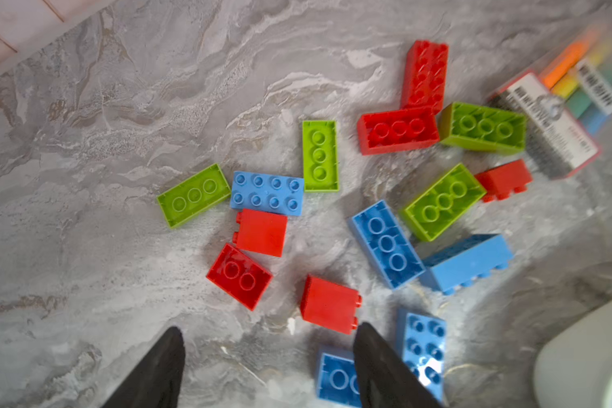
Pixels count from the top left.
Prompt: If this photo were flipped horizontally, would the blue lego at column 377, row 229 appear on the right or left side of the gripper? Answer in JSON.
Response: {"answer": "left"}

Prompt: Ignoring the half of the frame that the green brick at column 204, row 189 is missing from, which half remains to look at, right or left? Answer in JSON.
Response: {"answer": "left"}

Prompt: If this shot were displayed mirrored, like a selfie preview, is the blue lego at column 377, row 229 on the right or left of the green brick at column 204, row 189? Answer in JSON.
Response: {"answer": "left"}

